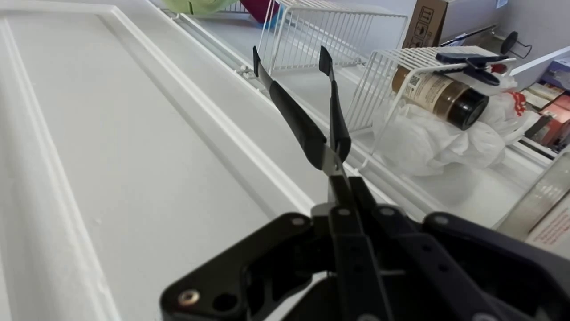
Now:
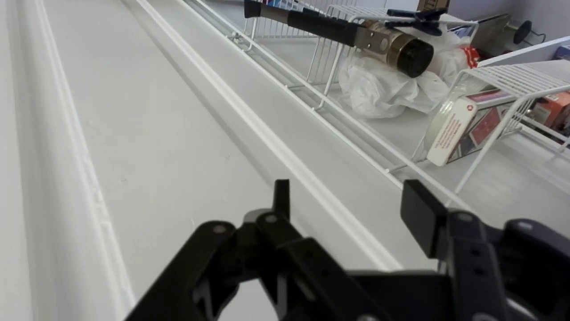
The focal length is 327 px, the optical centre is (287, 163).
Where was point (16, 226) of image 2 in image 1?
out of view
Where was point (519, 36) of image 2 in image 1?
[505, 46]
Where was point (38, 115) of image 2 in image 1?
[27, 214]
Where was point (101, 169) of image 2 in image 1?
[126, 300]
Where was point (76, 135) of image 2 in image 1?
[84, 244]
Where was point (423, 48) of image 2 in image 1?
[480, 101]
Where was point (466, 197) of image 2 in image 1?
hidden
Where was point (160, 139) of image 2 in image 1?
[192, 236]
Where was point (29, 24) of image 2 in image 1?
out of view
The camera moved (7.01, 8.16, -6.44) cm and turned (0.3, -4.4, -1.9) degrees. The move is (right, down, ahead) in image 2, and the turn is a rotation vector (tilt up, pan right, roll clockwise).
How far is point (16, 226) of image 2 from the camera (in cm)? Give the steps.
Same point in image 1: out of view, so can't triangulate
Depth by eye ≈ 22.1 cm
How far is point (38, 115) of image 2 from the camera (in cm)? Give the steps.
Same point in image 1: (27, 214)
Lens distortion: small
Corrected for the turn = (27, 214) rotated by (-0.3, 4.4, 1.9) degrees = (64, 205)
Disparity in y = 205 - 115 = 90 px
Pixels from centre = 205 - 163 = 42 px
Depth = (focal length · move down - pixels from centre · move ahead) / disparity = (327 · 8.16 - 42 · (-6.44)) / 90 = (2668.32 - (-270.48)) / 90 = 2938.8 / 90 = 32.7 cm
